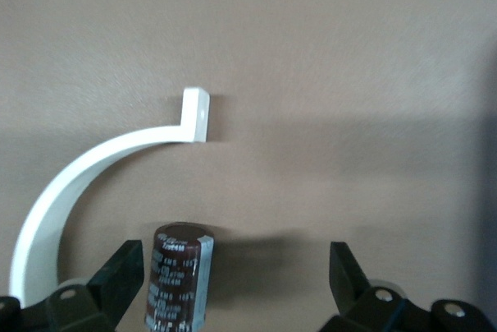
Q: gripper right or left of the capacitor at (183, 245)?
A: right
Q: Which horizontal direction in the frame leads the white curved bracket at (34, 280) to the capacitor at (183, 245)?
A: right
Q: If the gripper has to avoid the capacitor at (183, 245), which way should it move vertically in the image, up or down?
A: down
